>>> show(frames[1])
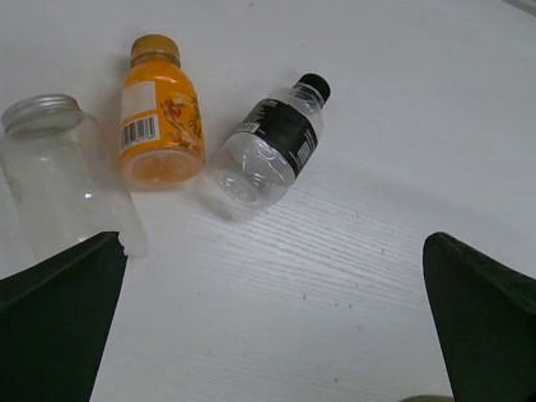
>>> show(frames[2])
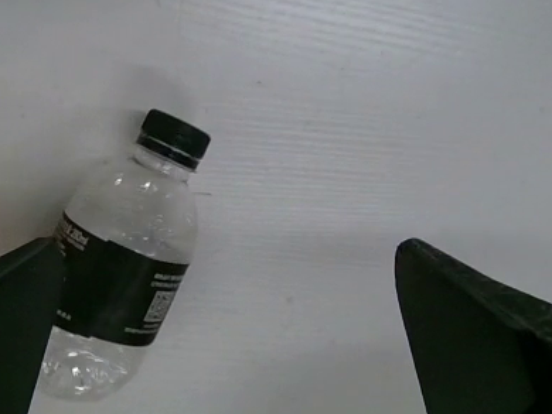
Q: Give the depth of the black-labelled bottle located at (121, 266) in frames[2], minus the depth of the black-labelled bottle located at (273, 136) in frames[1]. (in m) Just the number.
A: -0.150
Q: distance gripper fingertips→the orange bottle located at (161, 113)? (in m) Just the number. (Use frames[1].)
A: 0.235
